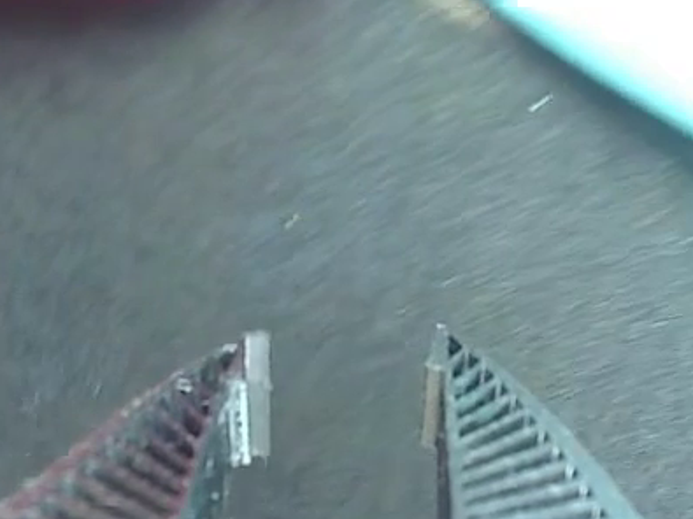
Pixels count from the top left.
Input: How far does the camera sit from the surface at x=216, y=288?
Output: Around 177 mm
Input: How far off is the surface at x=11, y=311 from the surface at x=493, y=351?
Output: Around 110 mm
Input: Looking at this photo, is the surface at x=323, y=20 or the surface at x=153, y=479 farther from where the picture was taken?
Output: The surface at x=323, y=20
